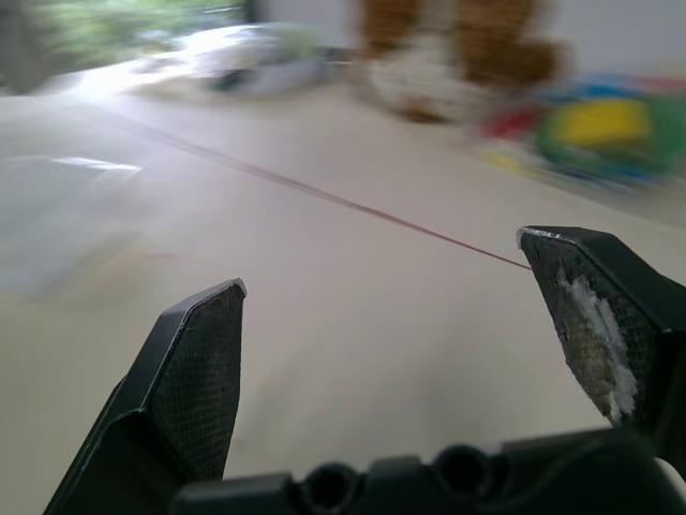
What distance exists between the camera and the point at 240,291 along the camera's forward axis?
3.96 inches

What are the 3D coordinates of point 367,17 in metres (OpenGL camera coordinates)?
(0.023, 0.196, -0.342)

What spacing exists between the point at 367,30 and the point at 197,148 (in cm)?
17.2

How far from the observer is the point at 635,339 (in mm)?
60

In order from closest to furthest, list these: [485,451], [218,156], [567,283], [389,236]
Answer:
[485,451] < [567,283] < [389,236] < [218,156]

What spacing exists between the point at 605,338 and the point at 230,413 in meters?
0.07

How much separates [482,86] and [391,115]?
11.1cm

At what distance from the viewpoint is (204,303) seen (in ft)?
0.27

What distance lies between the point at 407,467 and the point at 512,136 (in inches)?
12.43

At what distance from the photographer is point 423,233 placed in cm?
25.8

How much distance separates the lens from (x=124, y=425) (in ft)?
0.19

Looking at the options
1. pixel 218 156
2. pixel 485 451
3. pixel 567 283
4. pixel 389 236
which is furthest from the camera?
pixel 218 156

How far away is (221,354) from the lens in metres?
0.09

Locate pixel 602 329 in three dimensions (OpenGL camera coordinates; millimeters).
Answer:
(43, -12, -67)

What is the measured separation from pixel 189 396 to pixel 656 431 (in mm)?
71

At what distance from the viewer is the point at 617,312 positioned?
6.3cm

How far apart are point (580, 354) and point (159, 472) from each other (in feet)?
0.24

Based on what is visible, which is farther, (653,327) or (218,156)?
(218,156)

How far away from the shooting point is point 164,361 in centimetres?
6.5

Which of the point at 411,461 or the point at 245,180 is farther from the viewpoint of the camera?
the point at 245,180

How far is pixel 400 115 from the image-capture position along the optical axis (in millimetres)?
437

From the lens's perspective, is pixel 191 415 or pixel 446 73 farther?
pixel 446 73

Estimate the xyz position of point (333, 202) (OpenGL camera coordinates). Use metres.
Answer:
(-0.003, 0.037, -0.288)
